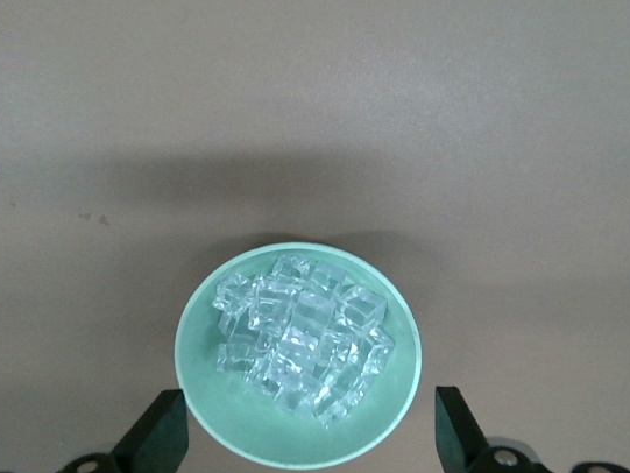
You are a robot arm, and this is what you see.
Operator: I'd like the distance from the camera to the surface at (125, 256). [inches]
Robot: 11.6
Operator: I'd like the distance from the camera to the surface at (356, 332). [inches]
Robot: 10.9
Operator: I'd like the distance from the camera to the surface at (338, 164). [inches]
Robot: 10.9
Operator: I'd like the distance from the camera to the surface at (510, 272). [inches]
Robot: 11.3
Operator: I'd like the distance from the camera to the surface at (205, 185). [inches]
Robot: 11.1
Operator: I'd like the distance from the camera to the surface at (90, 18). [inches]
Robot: 10.4
